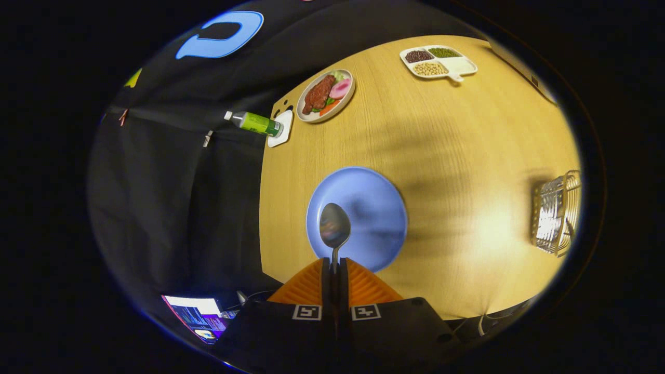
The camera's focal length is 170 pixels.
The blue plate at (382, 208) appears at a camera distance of 26cm.
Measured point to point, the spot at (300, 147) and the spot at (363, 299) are 44cm apart.
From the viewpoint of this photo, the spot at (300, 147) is 44cm away.
